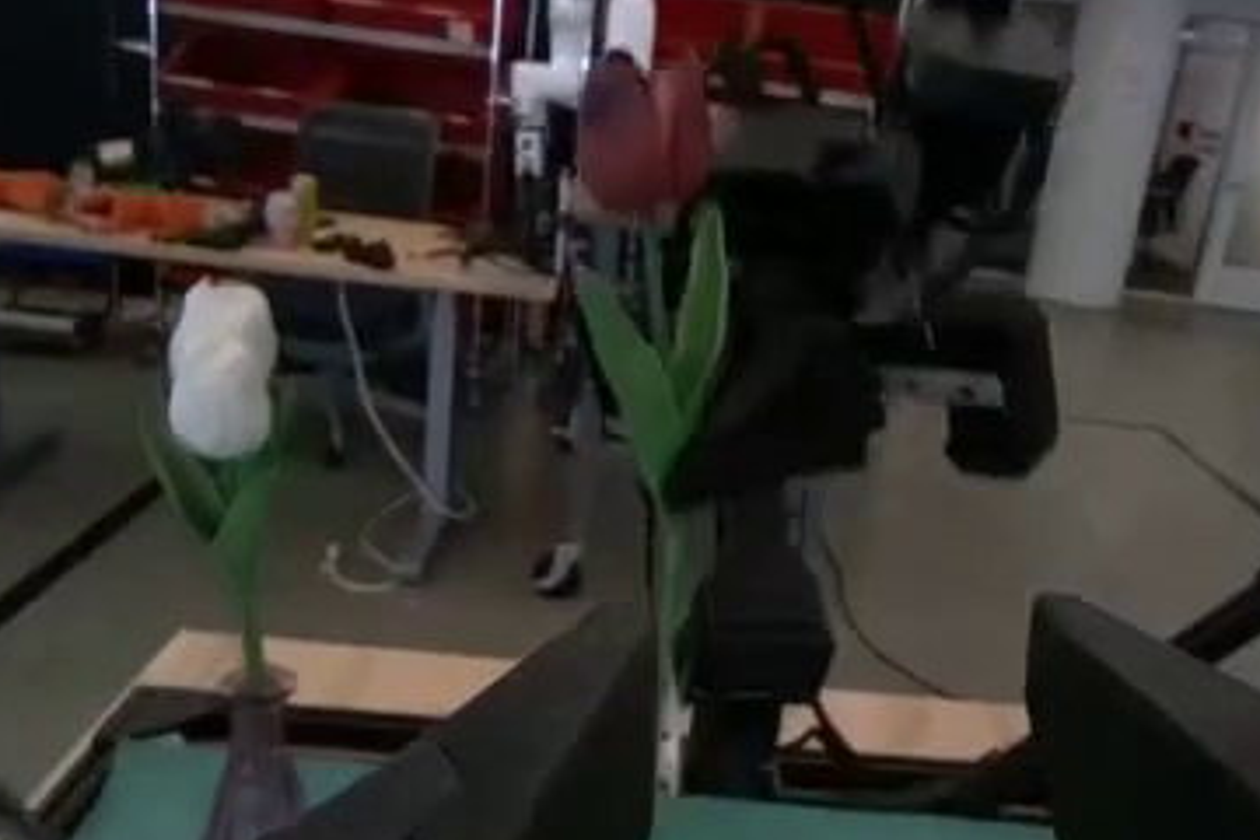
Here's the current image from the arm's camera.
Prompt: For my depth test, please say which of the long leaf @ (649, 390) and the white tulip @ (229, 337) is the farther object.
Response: It's the white tulip.

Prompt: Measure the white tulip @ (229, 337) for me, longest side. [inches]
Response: I make the white tulip @ (229, 337) about 2.6 inches.

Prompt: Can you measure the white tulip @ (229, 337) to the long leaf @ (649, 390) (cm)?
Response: Estimated: 18.0 centimetres.

